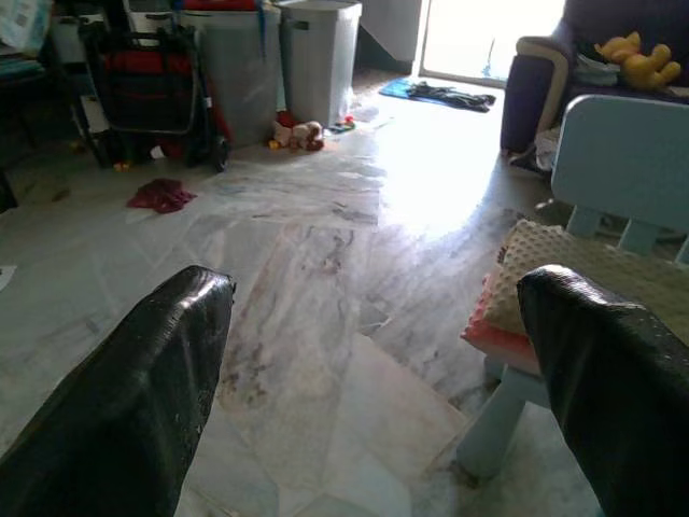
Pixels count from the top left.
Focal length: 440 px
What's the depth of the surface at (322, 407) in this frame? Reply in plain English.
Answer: Approximately 97.7 centimeters.
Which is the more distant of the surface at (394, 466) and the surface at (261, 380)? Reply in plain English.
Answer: The surface at (261, 380), I'd say.
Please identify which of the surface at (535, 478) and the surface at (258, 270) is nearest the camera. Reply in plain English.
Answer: That's the surface at (535, 478).
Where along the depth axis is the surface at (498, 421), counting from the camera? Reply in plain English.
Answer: Its depth is about 80.7 centimeters.
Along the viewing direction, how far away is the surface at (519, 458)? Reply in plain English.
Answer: Somewhere near 90.9 centimeters.
